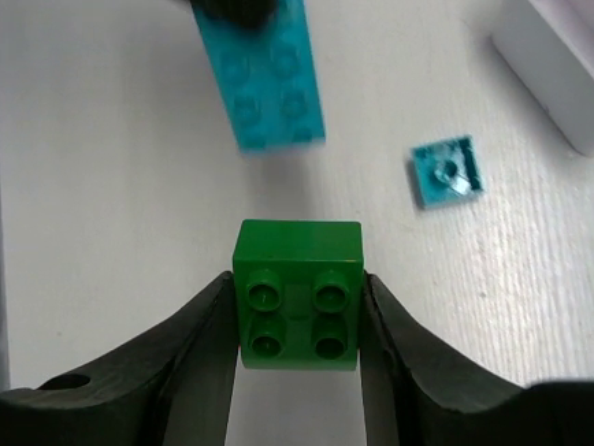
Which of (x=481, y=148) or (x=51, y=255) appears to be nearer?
(x=481, y=148)

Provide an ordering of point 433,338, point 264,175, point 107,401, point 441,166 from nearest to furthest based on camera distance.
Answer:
1. point 107,401
2. point 433,338
3. point 441,166
4. point 264,175

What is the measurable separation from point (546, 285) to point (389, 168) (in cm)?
10.6

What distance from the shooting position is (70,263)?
0.343 meters

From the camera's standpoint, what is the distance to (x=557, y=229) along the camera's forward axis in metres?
0.282

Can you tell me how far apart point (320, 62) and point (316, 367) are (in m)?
0.225

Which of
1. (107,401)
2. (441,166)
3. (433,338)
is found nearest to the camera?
(107,401)

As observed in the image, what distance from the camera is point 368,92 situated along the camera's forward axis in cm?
31.4

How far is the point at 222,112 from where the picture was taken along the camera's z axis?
332 millimetres

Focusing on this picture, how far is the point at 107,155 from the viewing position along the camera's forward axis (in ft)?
1.136

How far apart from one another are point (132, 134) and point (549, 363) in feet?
0.916

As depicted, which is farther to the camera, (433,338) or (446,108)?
(446,108)

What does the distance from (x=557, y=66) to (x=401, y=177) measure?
0.098 meters

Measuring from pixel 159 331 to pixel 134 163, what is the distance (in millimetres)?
258

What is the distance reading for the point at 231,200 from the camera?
0.324 meters

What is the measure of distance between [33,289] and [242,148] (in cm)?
22.9

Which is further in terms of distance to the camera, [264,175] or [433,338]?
[264,175]

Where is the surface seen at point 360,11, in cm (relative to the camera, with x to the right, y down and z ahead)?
(3.9, -12.7, 32.1)

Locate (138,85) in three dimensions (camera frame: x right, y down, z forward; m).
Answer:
(-0.101, -0.088, 0.348)

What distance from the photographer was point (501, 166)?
29.2 cm

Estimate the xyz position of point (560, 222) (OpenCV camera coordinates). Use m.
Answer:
(0.143, 0.000, 0.282)

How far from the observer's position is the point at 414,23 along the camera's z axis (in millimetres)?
313

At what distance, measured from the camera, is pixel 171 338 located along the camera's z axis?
0.098 m
